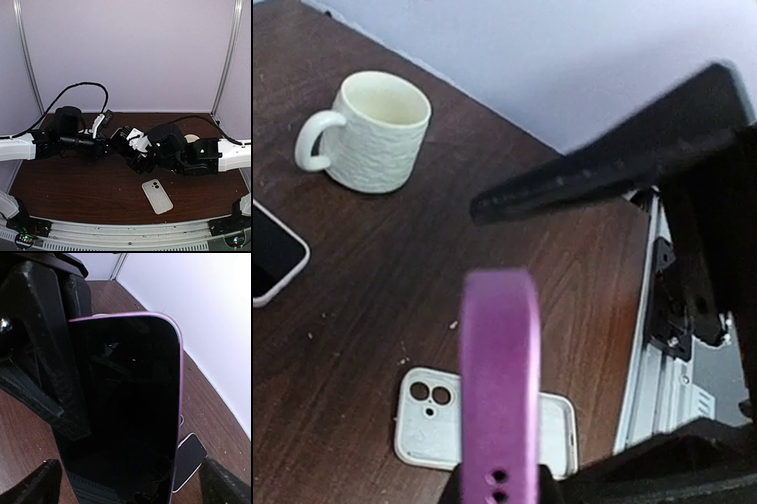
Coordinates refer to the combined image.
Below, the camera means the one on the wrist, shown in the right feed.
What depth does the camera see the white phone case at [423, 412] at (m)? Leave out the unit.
0.328
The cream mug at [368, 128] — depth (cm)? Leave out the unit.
38.5
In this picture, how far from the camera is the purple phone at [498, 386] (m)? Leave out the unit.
0.068
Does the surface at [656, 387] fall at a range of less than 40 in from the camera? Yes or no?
Yes.
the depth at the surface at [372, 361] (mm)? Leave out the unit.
338
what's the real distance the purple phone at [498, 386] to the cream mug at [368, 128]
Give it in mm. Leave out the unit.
363
